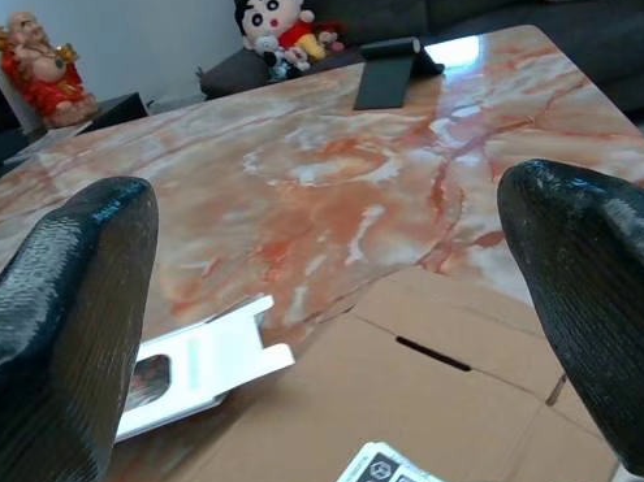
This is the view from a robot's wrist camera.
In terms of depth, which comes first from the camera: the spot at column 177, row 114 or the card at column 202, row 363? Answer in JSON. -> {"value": "card at column 202, row 363"}
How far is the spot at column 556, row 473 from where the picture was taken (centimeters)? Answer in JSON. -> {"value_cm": 18.8}
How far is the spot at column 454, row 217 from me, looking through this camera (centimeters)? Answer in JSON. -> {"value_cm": 35.8}
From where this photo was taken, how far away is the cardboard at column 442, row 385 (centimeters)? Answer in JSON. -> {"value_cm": 22.9}
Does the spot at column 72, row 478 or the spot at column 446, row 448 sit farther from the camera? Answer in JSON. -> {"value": "spot at column 446, row 448"}
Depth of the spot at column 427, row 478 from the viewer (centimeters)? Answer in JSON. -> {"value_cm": 19.5}
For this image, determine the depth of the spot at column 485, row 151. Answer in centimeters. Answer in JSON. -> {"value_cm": 43.1}
